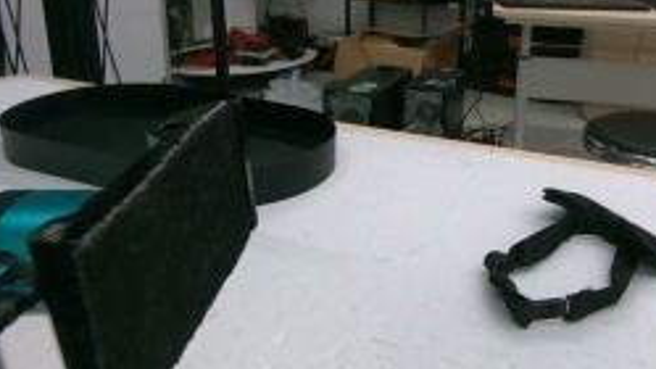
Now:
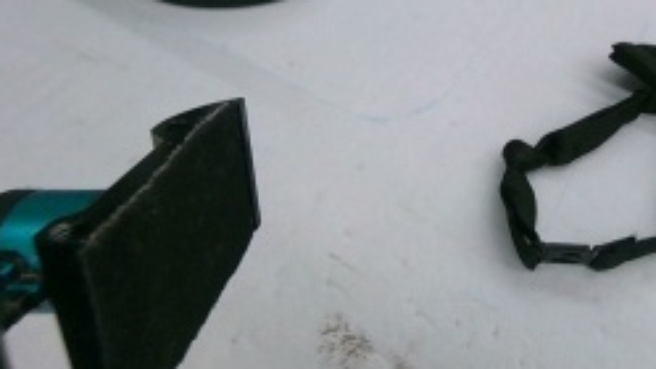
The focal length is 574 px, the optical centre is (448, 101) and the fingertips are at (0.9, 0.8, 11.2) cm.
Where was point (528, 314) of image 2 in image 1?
[531, 354]
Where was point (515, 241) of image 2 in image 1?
[509, 307]
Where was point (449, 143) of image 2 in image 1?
[442, 266]
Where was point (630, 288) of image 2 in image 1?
[598, 329]
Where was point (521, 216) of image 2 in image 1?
[510, 289]
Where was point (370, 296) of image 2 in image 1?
[411, 360]
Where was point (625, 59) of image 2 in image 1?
[555, 195]
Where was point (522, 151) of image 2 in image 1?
[499, 257]
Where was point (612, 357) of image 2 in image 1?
[598, 368]
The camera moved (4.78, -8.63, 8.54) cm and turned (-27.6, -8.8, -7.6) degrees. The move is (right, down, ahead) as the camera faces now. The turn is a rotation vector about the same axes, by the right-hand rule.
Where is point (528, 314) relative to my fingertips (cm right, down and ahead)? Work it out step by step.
In image 1: (531, 354)
Lens distortion: small
Without the rotation = (531, 354) rotated by (27.6, 8.8, 7.6) degrees = (599, 80)
Disparity in y = 80 - 314 = -234 px
Pixels from centre = 80 - 101 = -21 px
Depth = (focal length · move down - pixels from centre · move ahead) / disparity = (574 · (-8.63) - (-21) · 8.54) / (-234) = (-4953.62 - (-179.34)) / (-234) = -4774.28 / (-234) = 20.4 cm
Right of the camera = (x - centre x) · depth / focal length = (528 - 448) · 20.4 / 574 = 2.8 cm
Down from the camera = (y - centre y) · depth / focal length = (314 - 101) · 20.4 / 574 = 7.6 cm
From the fingertips = (right, down, depth) - fingertips = (2.8, 7.6, 20.4) - (0.9, 0.8, 11.2) = (1.9, 6.8, 9.2) cm
Would closing now pinch that exact spot? no
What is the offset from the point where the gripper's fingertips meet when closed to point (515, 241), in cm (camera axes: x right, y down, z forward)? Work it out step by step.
In image 1: (509, 307)
Lens distortion: small
Without the rotation = (509, 307) rotated by (27.6, 8.8, 7.6) degrees = (587, 35)
Disparity in y = 35 - 241 = -206 px
Pixels from centre = 35 - 101 = -66 px
Depth = (focal length · move down - pixels from centre · move ahead) / disparity = (574 · (-8.63) - (-66) · 8.54) / (-206) = (-4953.62 - (-563.64)) / (-206) = -4389.98 / (-206) = 21.3 cm
Right of the camera = (x - centre x) · depth / focal length = (515 - 448) · 21.3 / 574 = 2.5 cm
Down from the camera = (y - centre y) · depth / focal length = (241 - 101) · 21.3 / 574 = 5.2 cm
From the fingertips = (right, down, depth) - fingertips = (2.5, 5.2, 21.3) - (0.9, 0.8, 11.2) = (1.6, 4.4, 10.1) cm
Would closing now pinch that exact spot? no
